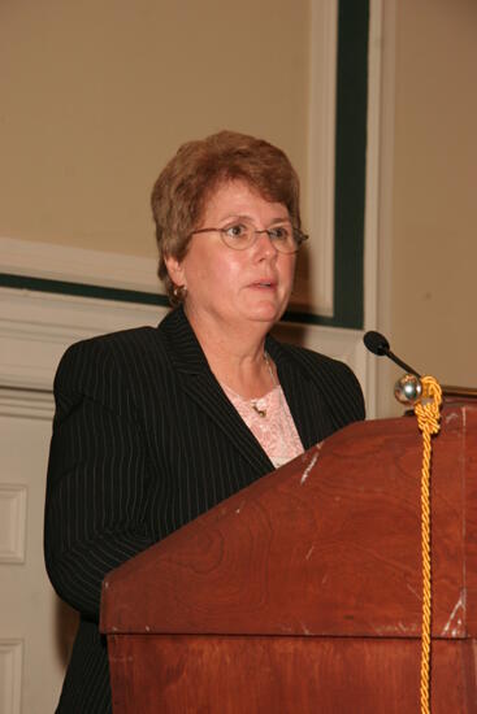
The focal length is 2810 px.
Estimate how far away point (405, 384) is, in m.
2.753
